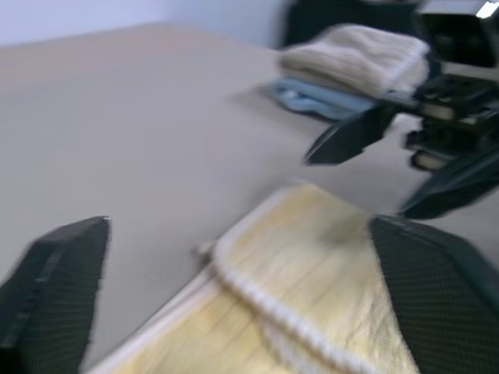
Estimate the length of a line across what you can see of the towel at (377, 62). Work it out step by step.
Real span ≈ 16.8 cm
Edge pixels: (297, 46), (426, 73)
Span in the image = √((426 − 297)² + (73 − 46)²) = 132 px
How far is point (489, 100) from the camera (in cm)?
21.1
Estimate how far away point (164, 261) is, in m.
0.25
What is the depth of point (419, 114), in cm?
23.8
